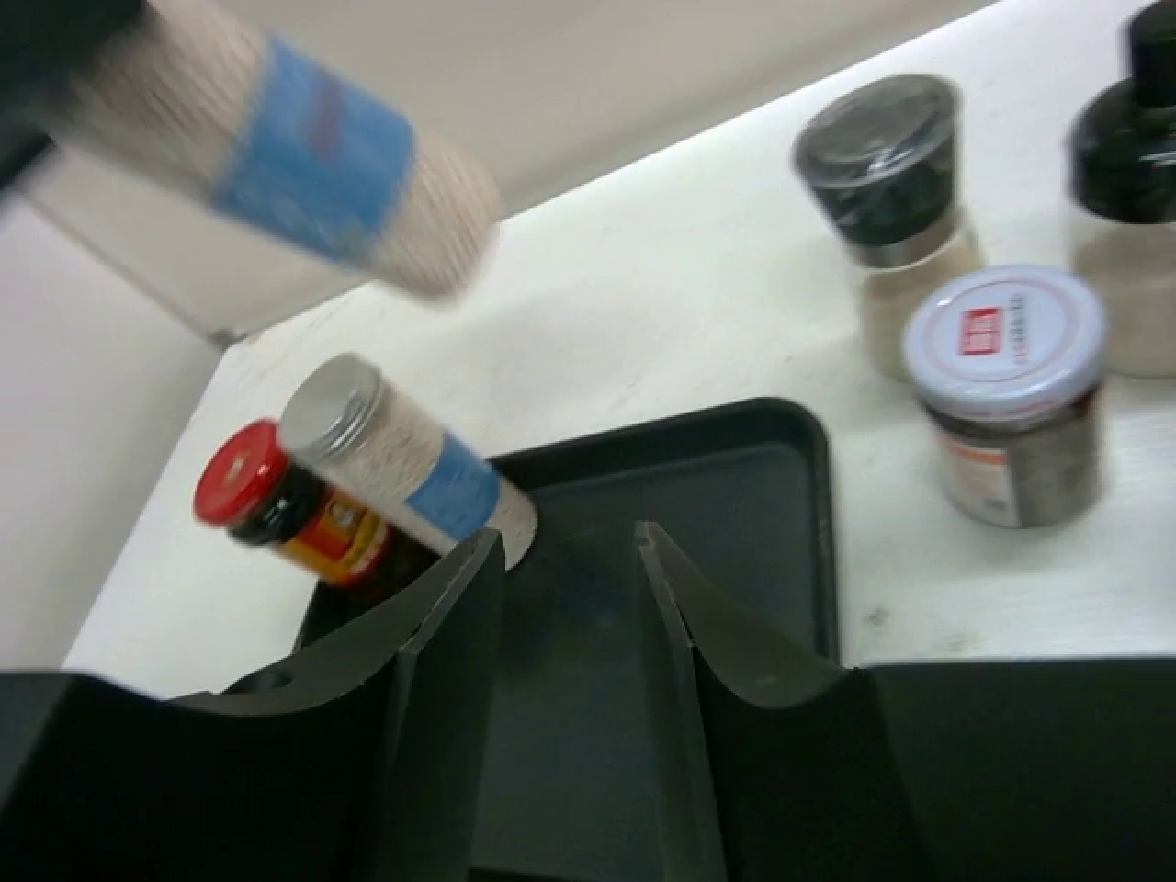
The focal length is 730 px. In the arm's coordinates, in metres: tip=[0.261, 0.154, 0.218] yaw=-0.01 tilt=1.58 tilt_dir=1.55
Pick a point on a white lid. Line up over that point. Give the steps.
White lid: pixel (1002, 348)
Spot straight below the gripper: (849, 783)
Error right in the picture: about 0.104 m
Error up in the picture: about 0.098 m
Picture right, in the arm's axes = (cos(yaw), sin(yaw)) = (cos(-0.01), sin(-0.01)) = (1.000, -0.010)
Picture up, in the arm's axes = (-sin(yaw), cos(yaw)) = (0.010, 1.000)
Move = error right * picture right + error up * picture up = 0.104 * (1.000, -0.010) + 0.098 * (0.010, 1.000) = (0.105, 0.097) m
Goal = tip + move = (0.261, 0.154) + (0.105, 0.097) = (0.366, 0.251) m
Distance to move = sqrt(0.105^2 + 0.097^2) = 0.143 m
Lined up to begin with (within 0.02 m)? 0.143 >= 0.02, so no
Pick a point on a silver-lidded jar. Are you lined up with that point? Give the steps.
Silver-lidded jar: pixel (350, 423)
Spot straight below the gripper: (849, 783)
Error right in the picture: about -0.153 m
Error up in the picture: about 0.146 m
Picture right, in the arm's axes = (cos(yaw), sin(yaw)) = (cos(-0.01), sin(-0.01)) = (1.000, -0.010)
Picture up, in the arm's axes = (-sin(yaw), cos(yaw)) = (0.010, 1.000)
Move = error right * picture right + error up * picture up = -0.153 * (1.000, -0.010) + 0.146 * (0.010, 1.000) = (-0.152, 0.148) m
Goal = tip + move = (0.261, 0.154) + (-0.152, 0.148) = (0.109, 0.302) m
Distance to move = sqrt((-0.152)^2 + 0.148^2) = 0.212 m
Lined up (within 0.02 m)? 0.212 >= 0.02, so no
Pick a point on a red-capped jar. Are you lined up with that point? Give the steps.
Red-capped jar: pixel (271, 504)
Spot straight below the gripper: (849, 783)
Error right in the picture: about -0.233 m
Error up in the picture: about 0.145 m
Picture right, in the arm's axes = (cos(yaw), sin(yaw)) = (cos(-0.01), sin(-0.01)) = (1.000, -0.010)
Picture up, in the arm's axes = (-sin(yaw), cos(yaw)) = (0.010, 1.000)
Move = error right * picture right + error up * picture up = -0.233 * (1.000, -0.010) + 0.145 * (0.010, 1.000) = (-0.232, 0.147) m
Goal = tip + move = (0.261, 0.154) + (-0.232, 0.147) = (0.029, 0.301) m
Distance to move = sqrt((-0.232)^2 + 0.147^2) = 0.275 m
Lined up (within 0.02 m)? 0.275 >= 0.02, so no
